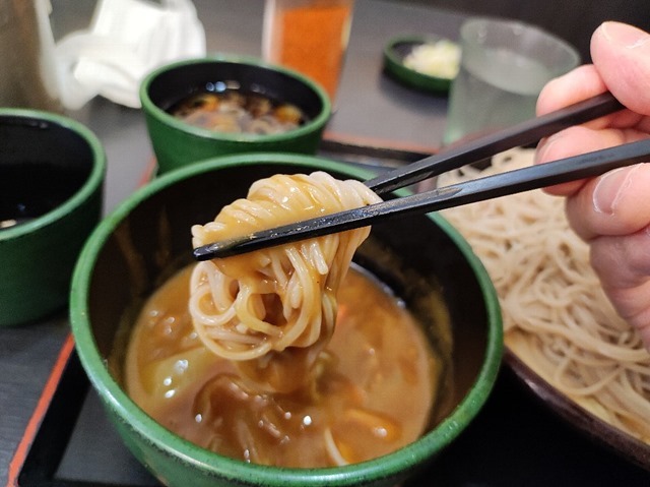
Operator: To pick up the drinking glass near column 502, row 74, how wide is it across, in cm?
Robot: 7.9 centimetres
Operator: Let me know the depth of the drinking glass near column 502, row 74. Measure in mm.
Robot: 459 millimetres
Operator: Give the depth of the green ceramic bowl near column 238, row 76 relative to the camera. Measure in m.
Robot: 0.427 metres
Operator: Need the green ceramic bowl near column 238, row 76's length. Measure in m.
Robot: 0.087 metres
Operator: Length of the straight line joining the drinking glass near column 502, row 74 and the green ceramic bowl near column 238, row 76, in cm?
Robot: 14.3 centimetres
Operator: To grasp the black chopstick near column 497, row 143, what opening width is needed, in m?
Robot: 0.006 metres
